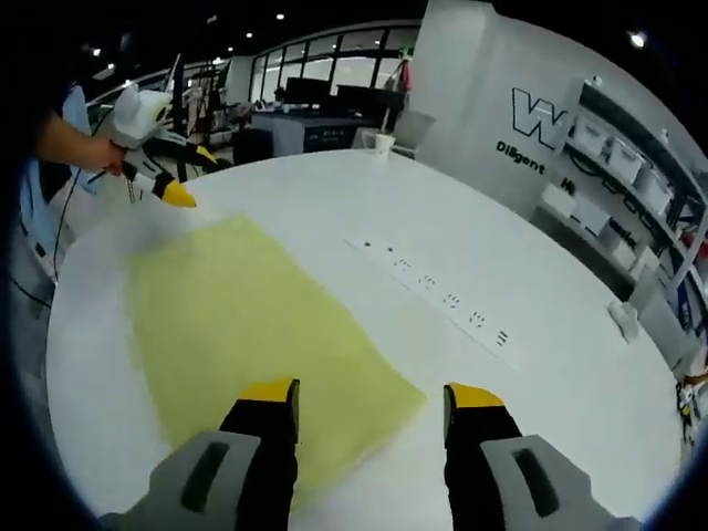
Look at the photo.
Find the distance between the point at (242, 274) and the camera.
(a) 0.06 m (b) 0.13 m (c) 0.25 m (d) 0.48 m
(c) 0.25 m
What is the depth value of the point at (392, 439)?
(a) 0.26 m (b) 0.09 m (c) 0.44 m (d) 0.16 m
(d) 0.16 m
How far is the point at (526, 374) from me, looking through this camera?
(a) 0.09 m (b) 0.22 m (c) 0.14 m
(b) 0.22 m
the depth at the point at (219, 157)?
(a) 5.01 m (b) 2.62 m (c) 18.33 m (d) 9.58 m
(b) 2.62 m
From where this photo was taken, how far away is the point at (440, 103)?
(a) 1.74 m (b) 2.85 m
(a) 1.74 m
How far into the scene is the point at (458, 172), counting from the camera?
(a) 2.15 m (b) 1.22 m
(a) 2.15 m
